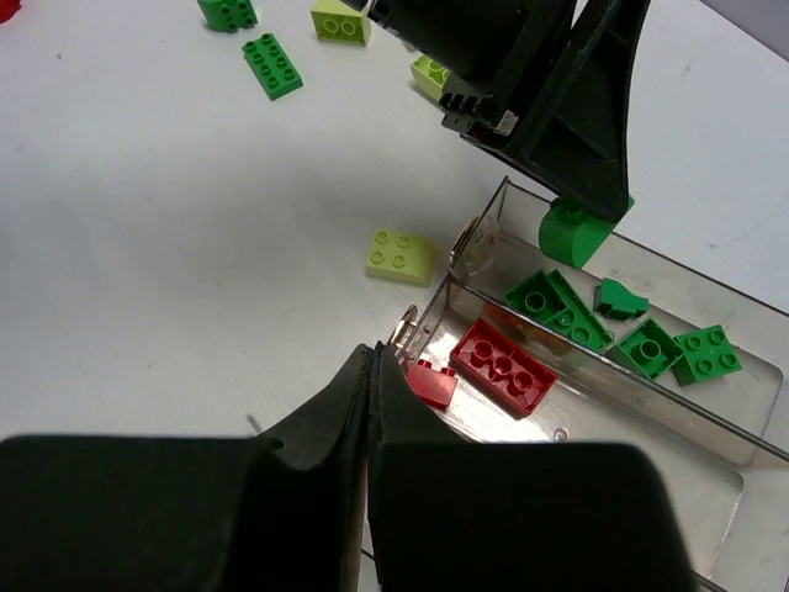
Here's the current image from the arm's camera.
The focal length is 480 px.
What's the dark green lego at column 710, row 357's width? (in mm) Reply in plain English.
To grasp the dark green lego at column 710, row 357, the gripper must open about 35 mm.
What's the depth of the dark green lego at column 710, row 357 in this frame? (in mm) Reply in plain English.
The dark green lego at column 710, row 357 is at a depth of 311 mm.
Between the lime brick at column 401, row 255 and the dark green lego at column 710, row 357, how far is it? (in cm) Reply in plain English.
The vector from the dark green lego at column 710, row 357 to the lime brick at column 401, row 255 has a length of 21.6 cm.
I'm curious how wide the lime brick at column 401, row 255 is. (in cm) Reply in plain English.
For the lime brick at column 401, row 255, the width is 4.9 cm.
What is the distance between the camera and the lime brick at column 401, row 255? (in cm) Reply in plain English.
Along the camera's viewing axis, the lime brick at column 401, row 255 is 34.8 cm out.
